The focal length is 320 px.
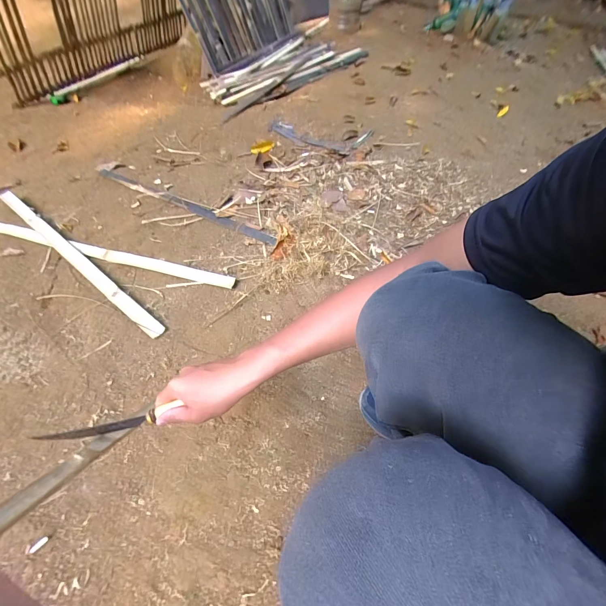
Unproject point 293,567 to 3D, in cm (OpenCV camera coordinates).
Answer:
(-0.5, 13.1, 15.6)

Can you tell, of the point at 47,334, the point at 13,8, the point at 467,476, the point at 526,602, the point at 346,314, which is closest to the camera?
the point at 526,602

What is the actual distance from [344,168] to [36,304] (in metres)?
1.08

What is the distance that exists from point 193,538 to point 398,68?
2.79 metres

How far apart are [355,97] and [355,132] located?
1.628 ft

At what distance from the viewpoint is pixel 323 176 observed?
1.19 metres

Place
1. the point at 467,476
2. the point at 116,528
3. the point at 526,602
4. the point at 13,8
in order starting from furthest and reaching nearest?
the point at 13,8
the point at 116,528
the point at 467,476
the point at 526,602

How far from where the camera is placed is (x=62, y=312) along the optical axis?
2.652 feet

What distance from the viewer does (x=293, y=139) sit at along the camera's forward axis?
1.46m

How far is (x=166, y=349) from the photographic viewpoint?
0.73 metres

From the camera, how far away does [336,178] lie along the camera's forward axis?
1.19 m

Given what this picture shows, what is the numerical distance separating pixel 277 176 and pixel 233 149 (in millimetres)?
332

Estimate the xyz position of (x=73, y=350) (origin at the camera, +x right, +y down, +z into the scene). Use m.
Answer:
(-0.538, 0.110, 0.739)

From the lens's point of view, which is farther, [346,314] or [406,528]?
[346,314]

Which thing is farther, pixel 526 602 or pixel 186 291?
pixel 186 291

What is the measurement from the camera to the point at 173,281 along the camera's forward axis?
876 mm

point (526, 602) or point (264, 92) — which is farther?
point (264, 92)

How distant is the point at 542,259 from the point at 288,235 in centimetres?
71.4

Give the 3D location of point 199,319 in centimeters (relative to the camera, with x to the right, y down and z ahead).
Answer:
(-25.9, 4.1, 79.2)

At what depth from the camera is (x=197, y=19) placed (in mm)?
2091

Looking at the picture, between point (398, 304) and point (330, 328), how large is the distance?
144 millimetres

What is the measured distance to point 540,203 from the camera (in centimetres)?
25.7

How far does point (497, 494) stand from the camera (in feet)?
0.49
